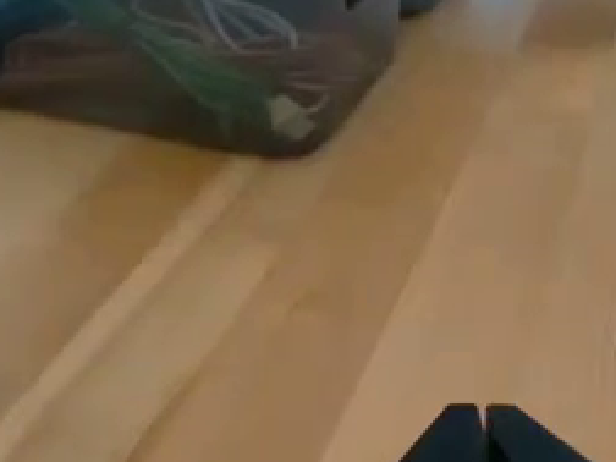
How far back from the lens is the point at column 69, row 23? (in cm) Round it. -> 35cm
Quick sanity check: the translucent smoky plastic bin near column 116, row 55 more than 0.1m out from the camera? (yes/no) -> yes
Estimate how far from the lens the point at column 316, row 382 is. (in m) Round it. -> 0.24m
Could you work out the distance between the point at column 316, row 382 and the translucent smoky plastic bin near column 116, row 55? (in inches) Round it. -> 7in
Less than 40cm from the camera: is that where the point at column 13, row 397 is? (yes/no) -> yes
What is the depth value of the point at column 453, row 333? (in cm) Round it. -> 25cm
